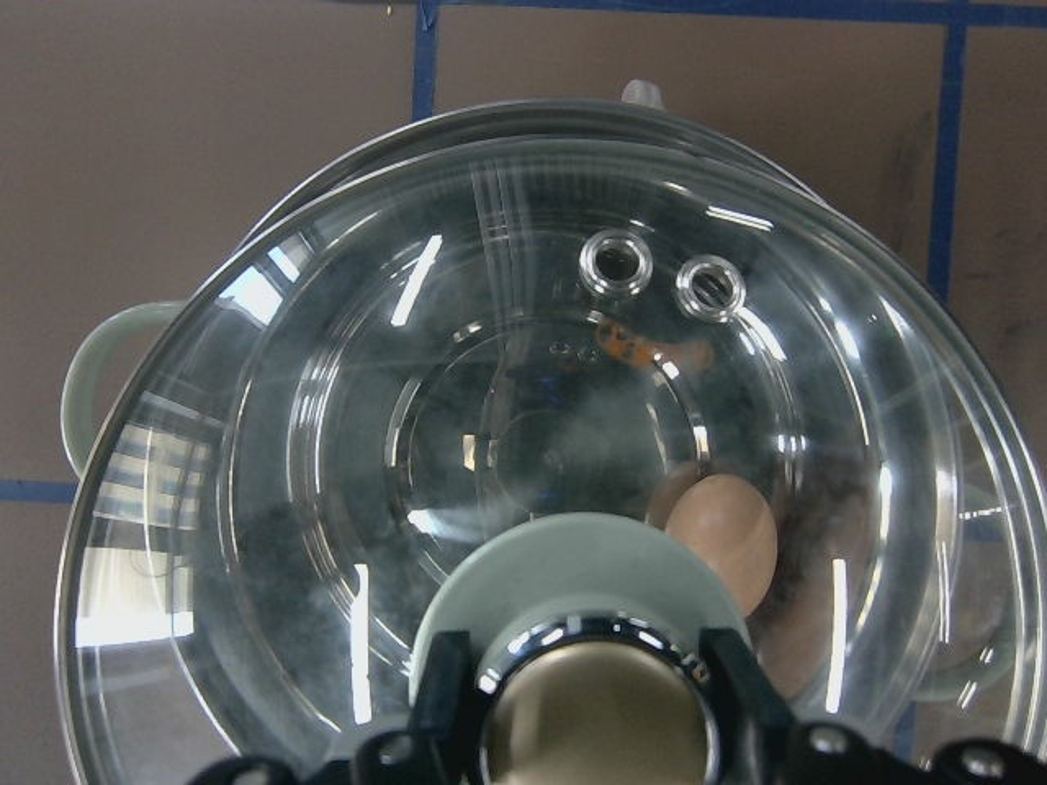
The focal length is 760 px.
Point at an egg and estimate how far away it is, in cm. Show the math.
Pixel: (722, 515)
Endpoints: (690, 488), (773, 576)
Apparent size = √((773 - 690)² + (576 - 488)²) = 121 px
Physical size ≈ 3.8 cm
Depth = focal length × physical size / apparent size = 760 × 3.8 / 121 = 23.9 cm
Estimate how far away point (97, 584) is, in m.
0.189
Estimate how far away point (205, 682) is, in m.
0.205
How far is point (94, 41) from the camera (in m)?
0.348
